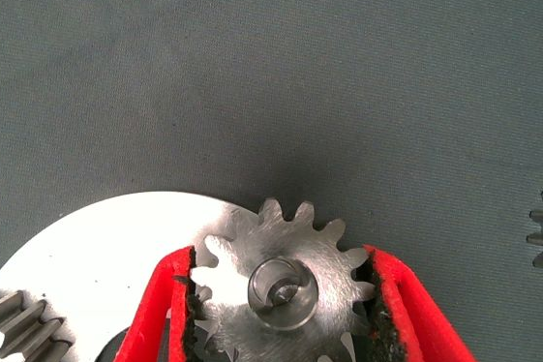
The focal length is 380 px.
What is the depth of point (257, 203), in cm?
14.4
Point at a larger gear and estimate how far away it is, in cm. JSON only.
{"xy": [279, 308], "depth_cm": 8.3}
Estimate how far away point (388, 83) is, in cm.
15.0
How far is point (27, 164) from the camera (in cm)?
13.7
